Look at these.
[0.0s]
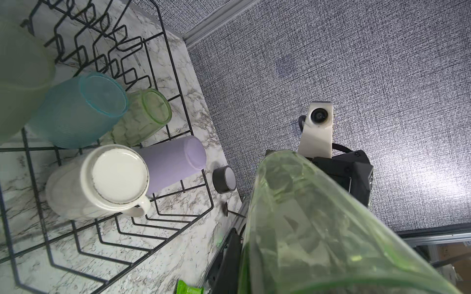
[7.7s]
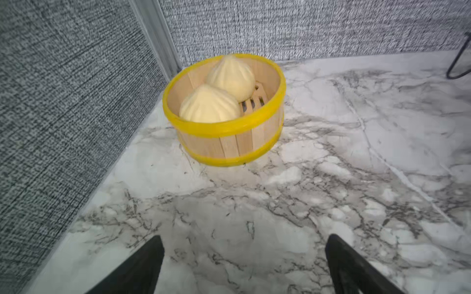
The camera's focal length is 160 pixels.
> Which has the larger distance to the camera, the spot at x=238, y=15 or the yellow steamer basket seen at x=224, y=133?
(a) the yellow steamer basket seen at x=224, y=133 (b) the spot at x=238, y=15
(b) the spot at x=238, y=15
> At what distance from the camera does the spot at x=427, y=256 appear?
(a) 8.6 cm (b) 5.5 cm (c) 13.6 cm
(c) 13.6 cm
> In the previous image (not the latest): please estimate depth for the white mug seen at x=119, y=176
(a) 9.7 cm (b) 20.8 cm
(b) 20.8 cm
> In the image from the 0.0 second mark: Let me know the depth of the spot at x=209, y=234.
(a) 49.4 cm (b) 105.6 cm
(a) 49.4 cm
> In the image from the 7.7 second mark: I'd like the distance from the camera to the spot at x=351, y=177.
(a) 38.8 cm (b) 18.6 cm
(b) 18.6 cm
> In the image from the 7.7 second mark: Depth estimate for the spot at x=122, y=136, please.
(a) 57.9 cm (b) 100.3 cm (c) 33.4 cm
(c) 33.4 cm
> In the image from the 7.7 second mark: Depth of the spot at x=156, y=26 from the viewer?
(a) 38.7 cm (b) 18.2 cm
(a) 38.7 cm
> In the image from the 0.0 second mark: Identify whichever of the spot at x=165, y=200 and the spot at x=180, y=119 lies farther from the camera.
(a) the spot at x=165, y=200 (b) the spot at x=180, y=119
(b) the spot at x=180, y=119
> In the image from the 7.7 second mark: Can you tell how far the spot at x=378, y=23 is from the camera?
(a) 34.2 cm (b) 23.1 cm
(a) 34.2 cm
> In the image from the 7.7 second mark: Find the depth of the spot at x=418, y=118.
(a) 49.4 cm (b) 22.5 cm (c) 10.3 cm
(b) 22.5 cm
